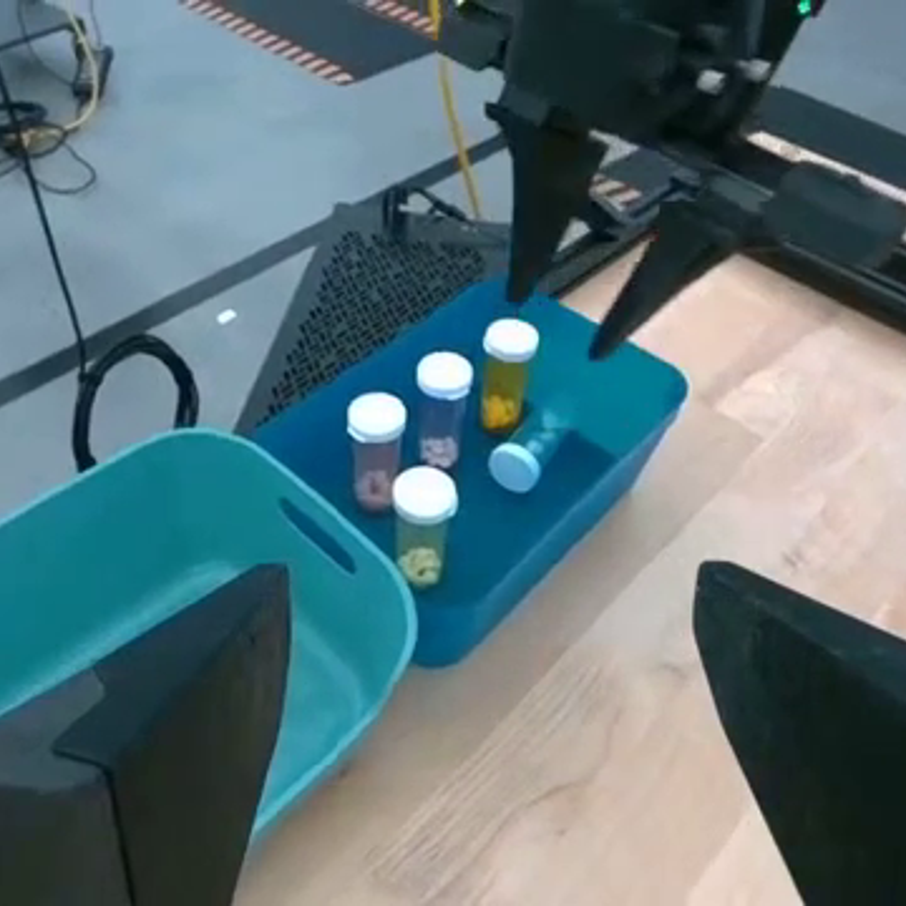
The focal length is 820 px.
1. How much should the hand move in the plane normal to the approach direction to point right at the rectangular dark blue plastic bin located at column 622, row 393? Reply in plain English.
The in-plane displacement from the gripper axis to the rectangular dark blue plastic bin located at column 622, row 393 amounts to 9 centimetres to the right and 6 centimetres down.
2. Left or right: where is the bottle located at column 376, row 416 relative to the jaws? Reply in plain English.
To line up with the bottle located at column 376, row 416, the gripper must shift left.
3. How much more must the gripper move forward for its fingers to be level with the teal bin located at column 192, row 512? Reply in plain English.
Measured along the approach axis, the fingertips are short of the teal bin located at column 192, row 512 by 23 centimetres.
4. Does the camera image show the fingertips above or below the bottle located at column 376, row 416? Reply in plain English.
In the camera image, the fingertips are below the bottle located at column 376, row 416.
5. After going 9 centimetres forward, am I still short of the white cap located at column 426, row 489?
Yep
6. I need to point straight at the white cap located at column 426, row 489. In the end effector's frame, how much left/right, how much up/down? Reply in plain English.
In the gripper frame, pointing the fingers straight at the white cap located at column 426, row 489 calls for a shift of 1 centimetre to the left and 7 centimetres down.
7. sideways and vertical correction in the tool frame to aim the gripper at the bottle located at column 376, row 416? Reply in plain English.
The sideways and vertical offset from the gripper's axis to the bottle located at column 376, row 416 is 3 centimetres to the left and 5 centimetres down.
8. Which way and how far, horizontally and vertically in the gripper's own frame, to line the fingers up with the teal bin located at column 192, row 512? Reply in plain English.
Aligning the claw with the teal bin located at column 192, row 512 in gripper coordinates takes 11 centimetres to the left and 9 centimetres down.
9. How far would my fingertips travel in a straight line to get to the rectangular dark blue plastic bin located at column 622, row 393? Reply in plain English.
Measured at the fingertips, my distance to the rectangular dark blue plastic bin located at column 622, row 393 is 33 centimetres.
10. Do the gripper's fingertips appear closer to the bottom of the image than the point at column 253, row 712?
Nope.
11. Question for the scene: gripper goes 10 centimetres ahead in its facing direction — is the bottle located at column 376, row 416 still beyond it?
Yep
